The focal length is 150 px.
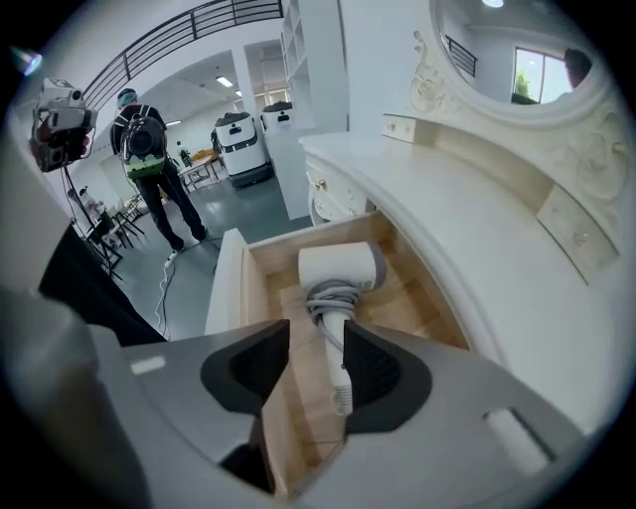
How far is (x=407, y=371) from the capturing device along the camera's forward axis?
0.134ft

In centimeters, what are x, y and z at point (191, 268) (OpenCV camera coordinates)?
(-117.1, 17.7, 114.9)

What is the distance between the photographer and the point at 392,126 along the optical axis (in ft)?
1.31

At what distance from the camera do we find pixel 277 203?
1678 millimetres

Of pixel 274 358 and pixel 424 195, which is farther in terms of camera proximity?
pixel 424 195

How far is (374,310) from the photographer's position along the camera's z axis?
21.3 centimetres

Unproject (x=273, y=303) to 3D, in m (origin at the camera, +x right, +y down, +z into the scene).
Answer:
(-0.071, 0.089, 0.234)

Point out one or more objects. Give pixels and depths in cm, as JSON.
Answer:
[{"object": "open drawer", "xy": [224, 289], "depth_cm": 13.8}, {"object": "hair dryer", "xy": [338, 269], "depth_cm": 19.6}]

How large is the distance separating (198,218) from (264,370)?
176.6 cm

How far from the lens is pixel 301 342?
19.4cm

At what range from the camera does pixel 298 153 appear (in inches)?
39.84

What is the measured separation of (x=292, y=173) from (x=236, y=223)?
2.864 feet

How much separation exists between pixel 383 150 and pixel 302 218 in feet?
3.77

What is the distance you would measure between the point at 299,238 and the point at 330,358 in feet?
0.55

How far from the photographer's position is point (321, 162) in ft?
1.18

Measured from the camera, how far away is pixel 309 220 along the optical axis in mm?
1396

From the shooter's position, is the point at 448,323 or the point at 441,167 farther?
the point at 441,167

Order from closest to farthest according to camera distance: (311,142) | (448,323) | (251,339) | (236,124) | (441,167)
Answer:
(251,339)
(448,323)
(441,167)
(311,142)
(236,124)
